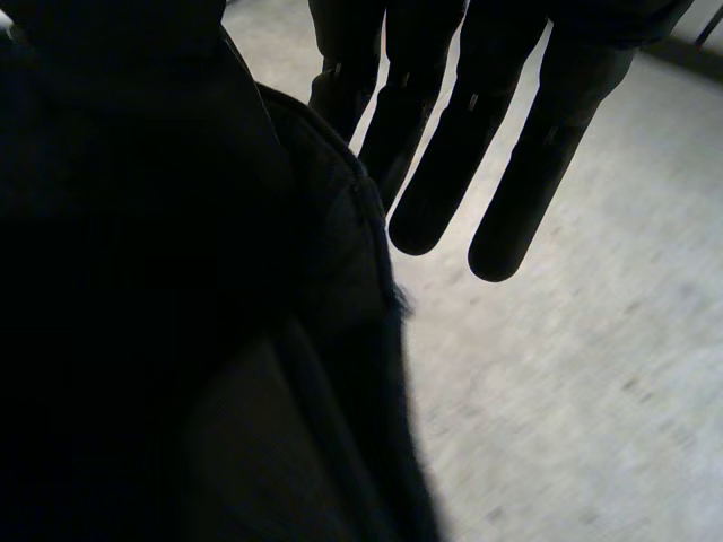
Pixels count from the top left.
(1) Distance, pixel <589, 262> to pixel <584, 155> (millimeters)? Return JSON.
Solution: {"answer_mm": 268}
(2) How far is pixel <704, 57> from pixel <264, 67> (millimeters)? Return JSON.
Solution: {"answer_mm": 1106}
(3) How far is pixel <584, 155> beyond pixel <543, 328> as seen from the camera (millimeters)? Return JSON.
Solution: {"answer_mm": 231}
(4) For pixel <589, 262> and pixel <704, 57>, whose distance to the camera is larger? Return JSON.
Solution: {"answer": "pixel <704, 57>"}
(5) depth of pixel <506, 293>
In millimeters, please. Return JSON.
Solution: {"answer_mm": 649}
